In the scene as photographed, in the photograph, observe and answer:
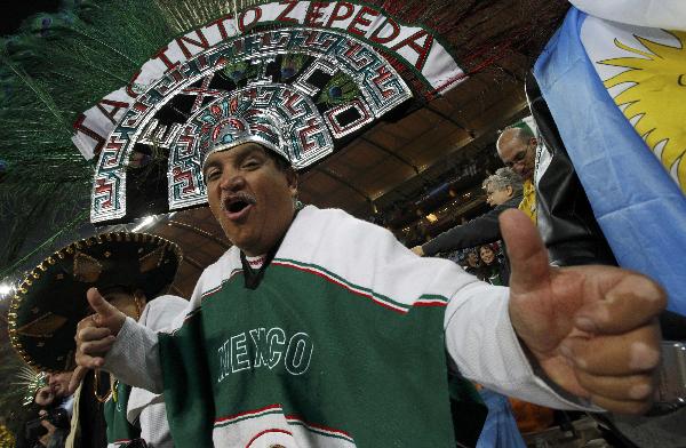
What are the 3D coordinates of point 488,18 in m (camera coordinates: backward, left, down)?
(-2.05, -0.59, -0.83)

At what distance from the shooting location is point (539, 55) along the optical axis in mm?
1861

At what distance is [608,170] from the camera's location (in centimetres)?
152

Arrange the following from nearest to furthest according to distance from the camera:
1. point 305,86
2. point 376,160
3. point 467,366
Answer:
point 467,366 → point 305,86 → point 376,160

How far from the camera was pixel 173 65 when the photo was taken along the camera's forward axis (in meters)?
2.55

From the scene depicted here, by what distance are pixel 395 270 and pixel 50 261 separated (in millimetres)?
2093

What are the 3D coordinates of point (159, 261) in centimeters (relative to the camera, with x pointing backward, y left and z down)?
(-292, 105, 21)

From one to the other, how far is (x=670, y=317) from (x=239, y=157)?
1.33m

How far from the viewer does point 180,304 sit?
95.0 inches

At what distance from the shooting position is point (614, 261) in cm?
164

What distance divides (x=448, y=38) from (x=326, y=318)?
56.4 inches

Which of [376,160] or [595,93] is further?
[376,160]

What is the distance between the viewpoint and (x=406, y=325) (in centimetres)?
113

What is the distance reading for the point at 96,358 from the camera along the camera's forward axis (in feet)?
4.91

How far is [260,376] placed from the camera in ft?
4.62

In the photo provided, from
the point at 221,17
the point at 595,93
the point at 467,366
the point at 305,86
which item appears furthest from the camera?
the point at 221,17

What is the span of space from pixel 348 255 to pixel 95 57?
2039 mm

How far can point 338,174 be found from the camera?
24.4ft

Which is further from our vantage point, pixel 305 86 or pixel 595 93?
pixel 305 86

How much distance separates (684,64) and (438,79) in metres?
0.90

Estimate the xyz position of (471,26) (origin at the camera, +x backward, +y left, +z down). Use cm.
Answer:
(-212, -54, -82)

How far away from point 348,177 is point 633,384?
25.2 ft

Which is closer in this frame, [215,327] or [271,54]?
[215,327]
